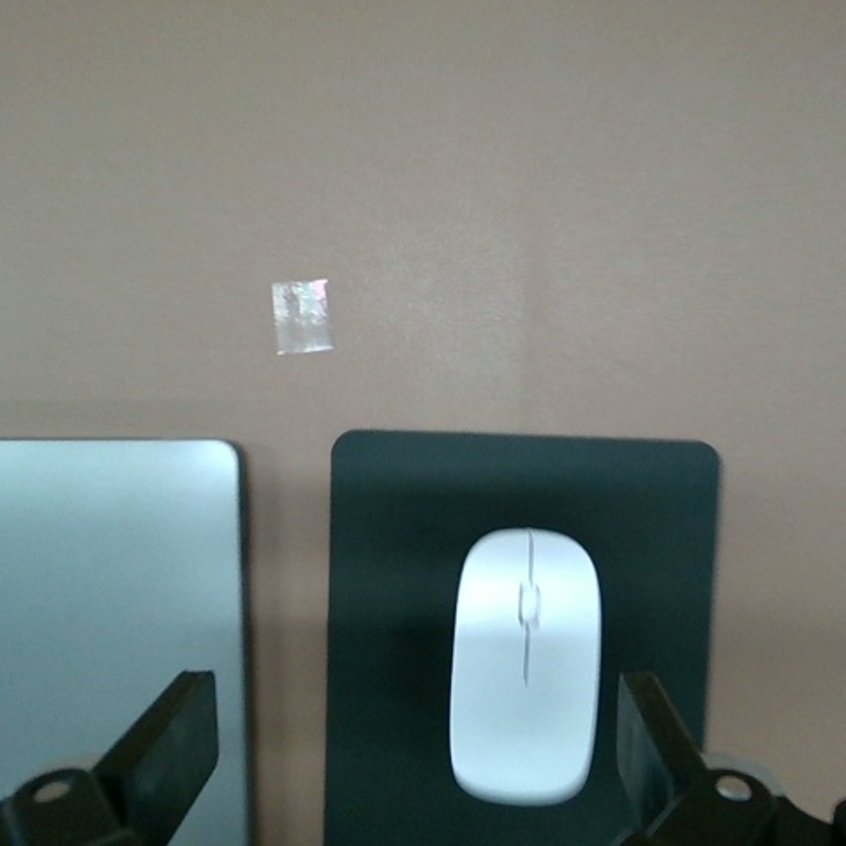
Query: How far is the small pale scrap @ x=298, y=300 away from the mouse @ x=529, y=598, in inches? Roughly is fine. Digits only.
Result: 6
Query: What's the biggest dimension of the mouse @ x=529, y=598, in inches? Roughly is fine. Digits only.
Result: 5
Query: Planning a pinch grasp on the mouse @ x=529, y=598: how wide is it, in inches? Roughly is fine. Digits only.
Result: 2
